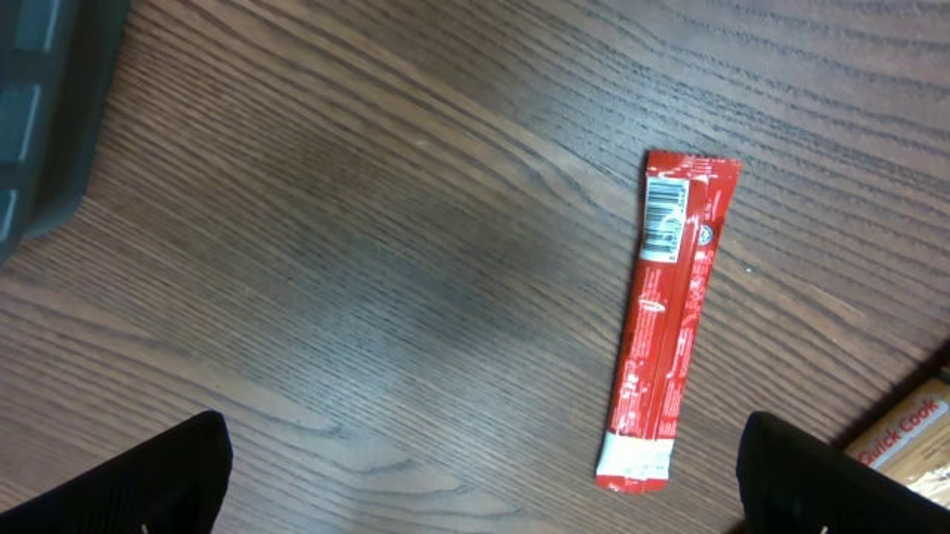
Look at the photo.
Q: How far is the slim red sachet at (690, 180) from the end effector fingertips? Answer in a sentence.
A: Measured at the fingertips, my distance to the slim red sachet at (690, 180) is 5.6 in.
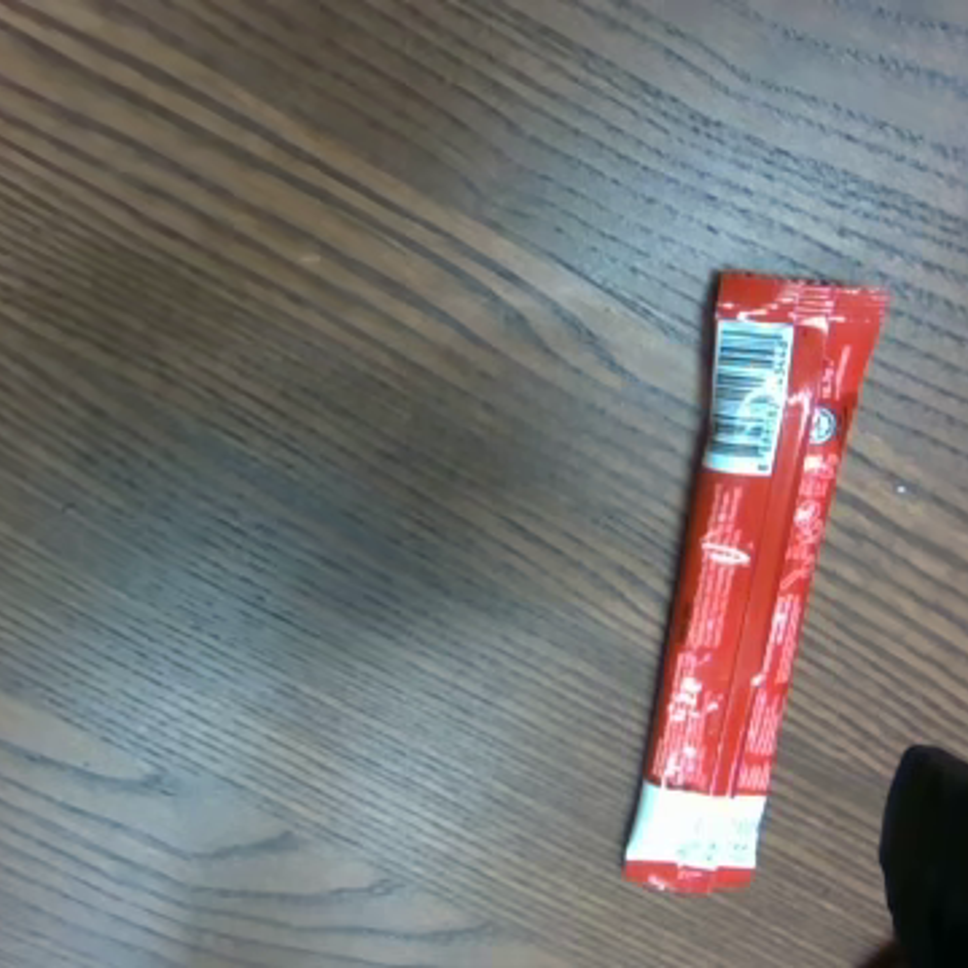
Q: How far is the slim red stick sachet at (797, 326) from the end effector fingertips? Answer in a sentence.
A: Measured at the fingertips, my distance to the slim red stick sachet at (797, 326) is 5.6 in.
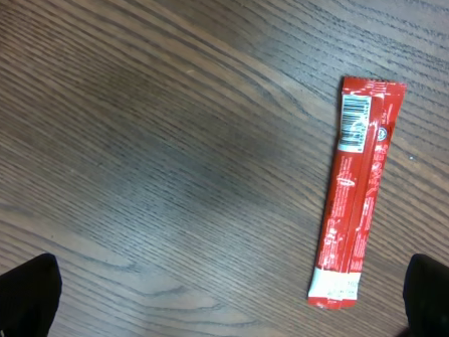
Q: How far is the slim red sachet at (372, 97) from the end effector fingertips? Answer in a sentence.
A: Measured at the fingertips, my distance to the slim red sachet at (372, 97) is 5.6 in.
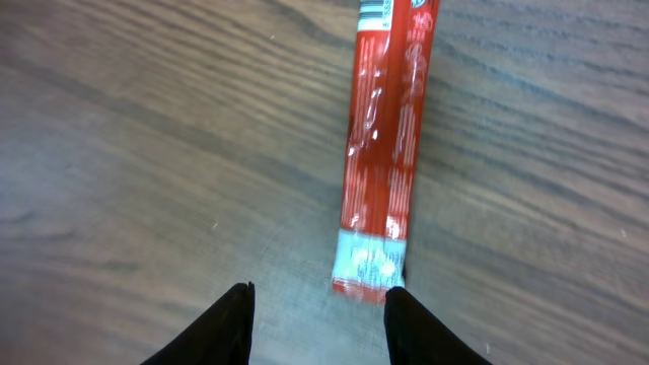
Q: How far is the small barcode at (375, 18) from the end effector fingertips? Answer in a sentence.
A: Measured at the fingertips, my distance to the small barcode at (375, 18) is 4.1 in.
